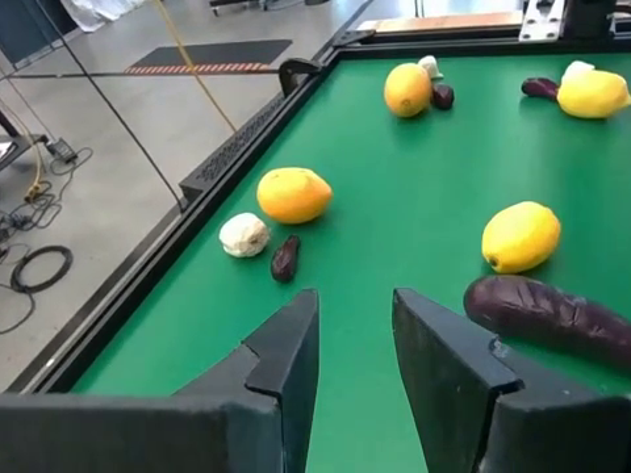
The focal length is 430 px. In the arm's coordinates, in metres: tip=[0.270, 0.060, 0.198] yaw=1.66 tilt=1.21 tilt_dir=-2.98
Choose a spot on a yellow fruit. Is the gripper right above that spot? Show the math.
Yellow fruit: at (521, 231)
Where the gripper would land: below the image
Offset right in the image ≈ 0.120 m
Offset up in the image ≈ 0.180 m
Image right, in the arm's axes = (cos(yaw), sin(yaw)) = (cos(1.66), sin(1.66)) = (-0.089, 0.996)
Image up, in the arm's axes = (-sin(yaw), cos(yaw)) = (-0.996, -0.089)
Move = offset right × image right + offset up × image up = 0.120 × (-0.089, 0.996) + 0.180 × (-0.996, -0.089) = (-0.190, 0.104) m
Target = tip + move = (0.270, 0.060) + (-0.190, 0.104) = (0.080, 0.164) m
Length of the move = √((-0.190)² + 0.104²) = 0.217 m
Lined up (within 0.02 m)? 0.217 ≥ 0.02, so no
